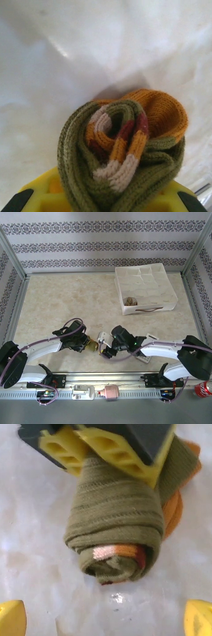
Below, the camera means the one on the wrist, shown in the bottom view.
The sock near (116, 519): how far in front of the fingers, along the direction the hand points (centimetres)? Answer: Close to 3.9 cm.
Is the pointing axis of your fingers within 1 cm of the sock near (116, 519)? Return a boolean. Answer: False
